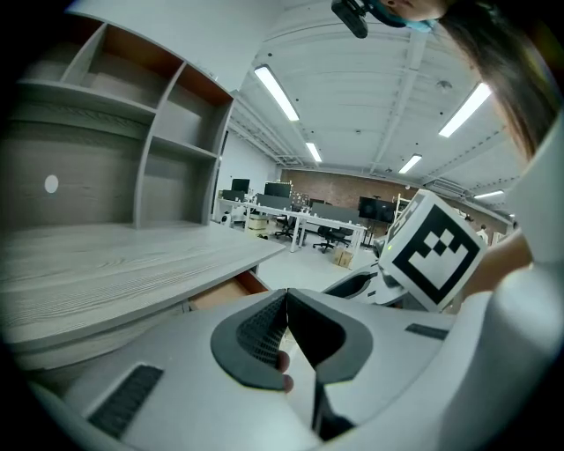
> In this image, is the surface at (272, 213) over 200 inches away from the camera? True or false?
false
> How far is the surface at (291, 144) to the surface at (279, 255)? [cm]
351 centimeters
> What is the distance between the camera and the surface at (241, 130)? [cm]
315 centimeters
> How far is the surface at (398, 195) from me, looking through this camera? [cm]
340 centimeters
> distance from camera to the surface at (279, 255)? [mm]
2305 millimeters
